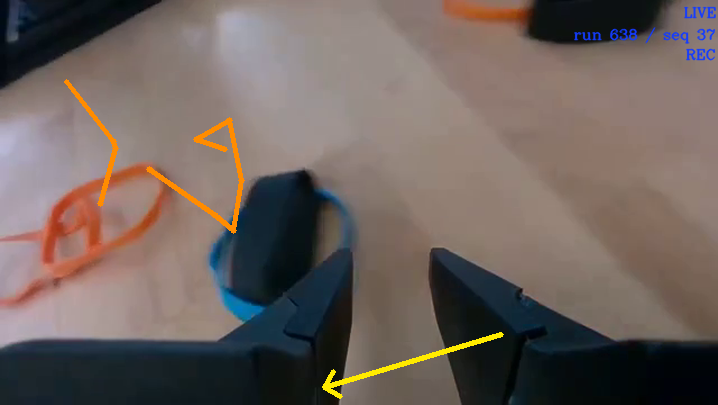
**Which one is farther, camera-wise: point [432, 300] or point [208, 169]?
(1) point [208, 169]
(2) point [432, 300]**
(1)

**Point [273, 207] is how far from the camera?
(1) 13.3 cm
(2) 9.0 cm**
(1)

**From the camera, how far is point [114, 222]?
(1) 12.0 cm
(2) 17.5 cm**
(2)

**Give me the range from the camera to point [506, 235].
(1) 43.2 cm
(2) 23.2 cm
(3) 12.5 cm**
(3)

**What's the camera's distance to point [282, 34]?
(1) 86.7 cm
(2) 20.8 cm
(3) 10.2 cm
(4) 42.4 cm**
(2)

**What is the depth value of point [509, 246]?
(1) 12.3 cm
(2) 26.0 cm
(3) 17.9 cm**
(1)

